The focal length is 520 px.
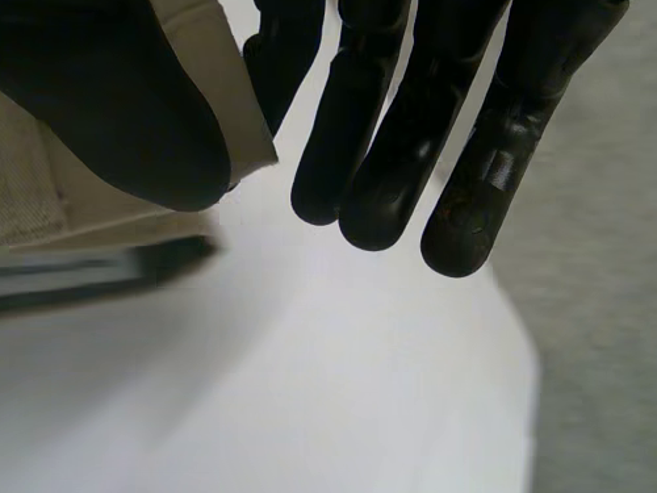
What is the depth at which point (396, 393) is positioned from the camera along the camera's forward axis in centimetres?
38.7

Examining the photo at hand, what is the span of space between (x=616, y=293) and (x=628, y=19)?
0.299 m

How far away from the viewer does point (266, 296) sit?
31.3 cm

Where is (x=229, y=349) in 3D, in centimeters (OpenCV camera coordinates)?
(-5.3, 5.4, 27.0)

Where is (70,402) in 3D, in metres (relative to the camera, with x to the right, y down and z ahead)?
(-0.100, 0.060, 0.192)

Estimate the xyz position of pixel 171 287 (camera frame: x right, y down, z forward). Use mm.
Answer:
(-79, 21, 256)

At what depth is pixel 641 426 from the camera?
666 mm

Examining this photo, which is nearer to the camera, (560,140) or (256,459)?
(256,459)

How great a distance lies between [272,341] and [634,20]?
492mm

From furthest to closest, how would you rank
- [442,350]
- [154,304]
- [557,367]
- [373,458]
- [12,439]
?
1. [557,367]
2. [442,350]
3. [373,458]
4. [154,304]
5. [12,439]

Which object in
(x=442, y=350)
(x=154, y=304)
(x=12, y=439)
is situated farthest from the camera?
(x=442, y=350)

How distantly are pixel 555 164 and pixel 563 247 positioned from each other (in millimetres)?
101

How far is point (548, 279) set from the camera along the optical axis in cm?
65.2

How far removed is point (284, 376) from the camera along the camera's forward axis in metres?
0.296

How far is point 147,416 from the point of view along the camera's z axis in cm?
21.7

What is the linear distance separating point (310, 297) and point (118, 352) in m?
0.155

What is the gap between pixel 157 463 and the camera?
21.1 centimetres

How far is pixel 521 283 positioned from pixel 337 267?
14.22 inches

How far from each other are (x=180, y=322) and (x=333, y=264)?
0.163 meters

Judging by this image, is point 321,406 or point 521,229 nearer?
point 321,406

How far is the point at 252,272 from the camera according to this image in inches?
12.33

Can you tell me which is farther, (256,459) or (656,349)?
(656,349)

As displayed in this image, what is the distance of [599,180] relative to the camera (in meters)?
0.593
